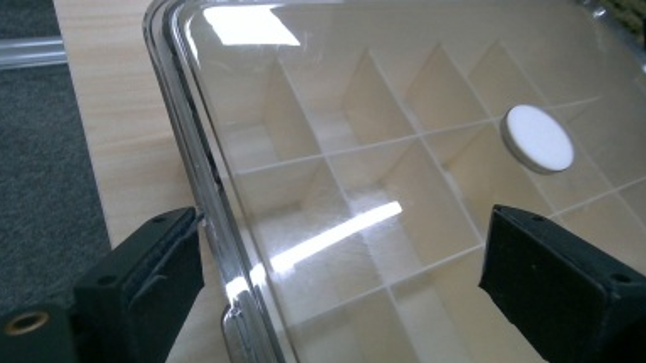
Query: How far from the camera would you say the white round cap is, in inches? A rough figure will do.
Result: 6 inches.
